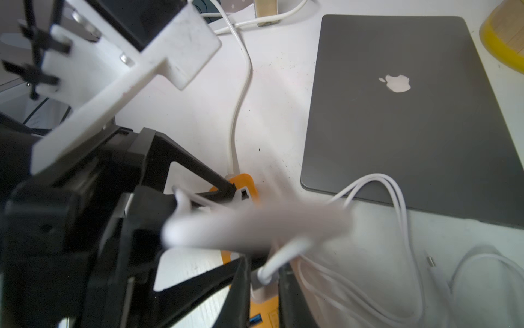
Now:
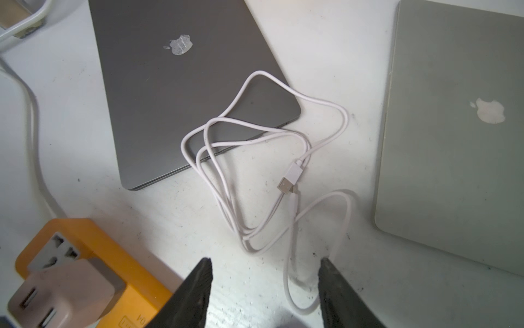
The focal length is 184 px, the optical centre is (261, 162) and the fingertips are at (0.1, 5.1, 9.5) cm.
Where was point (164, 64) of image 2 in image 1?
[371, 94]
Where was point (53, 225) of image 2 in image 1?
[244, 179]
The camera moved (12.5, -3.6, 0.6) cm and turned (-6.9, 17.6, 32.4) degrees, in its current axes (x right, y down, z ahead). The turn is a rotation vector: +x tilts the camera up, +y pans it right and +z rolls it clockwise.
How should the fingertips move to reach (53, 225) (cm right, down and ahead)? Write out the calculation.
In image 1: (244, 179)
Lens distortion: small
With the camera's turn undone = (244, 179) rotated by (6.9, -17.6, -32.4) degrees = (194, 181)
Parallax in x = 194 - 53 = 141 px
Pixels from centre = 194 - 261 = -67 px
Depth = (focal length · move right - pixels from centre · move ahead) / parallax = (184 · 12.5 - (-67) · 0.6) / 141 = (2300 - (-40.2)) / 141 = 2340.2 / 141 = 16.6 cm
Right of the camera ≈ -18.8 cm
Down from the camera ≈ 5.3 cm
Offset = (right, down, depth) - fingertips = (-18.8, 5.3, 16.6) - (0.1, 5.1, 9.5) = (-18.9, 0.2, 7.1) cm
Would closing now pinch that exact spot? no
